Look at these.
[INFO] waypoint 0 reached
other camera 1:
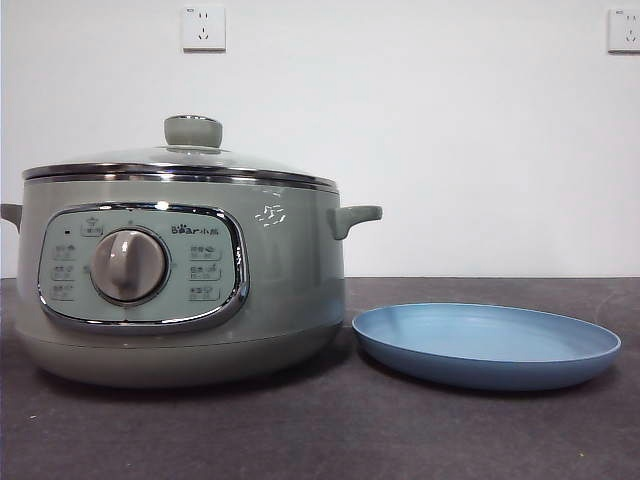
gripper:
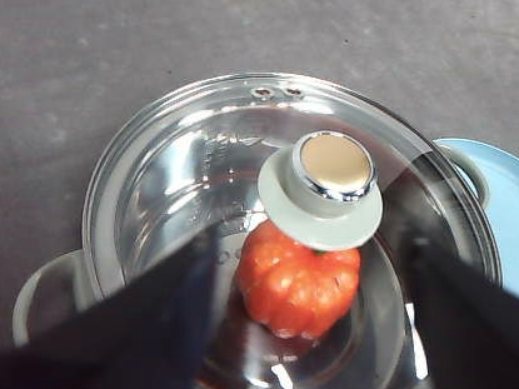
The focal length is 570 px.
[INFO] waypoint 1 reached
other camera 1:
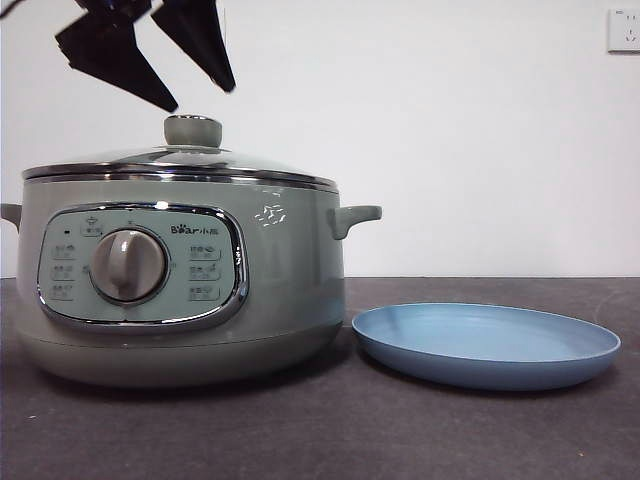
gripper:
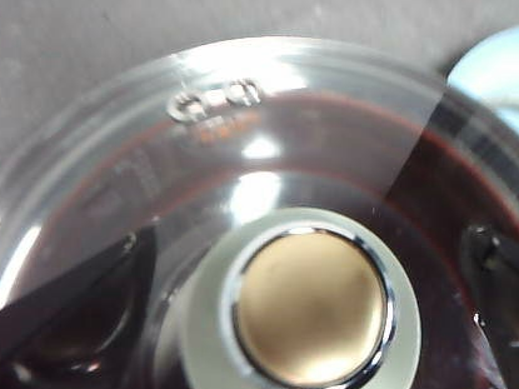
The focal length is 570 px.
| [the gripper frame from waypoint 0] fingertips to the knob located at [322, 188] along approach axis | 5.5 inches |
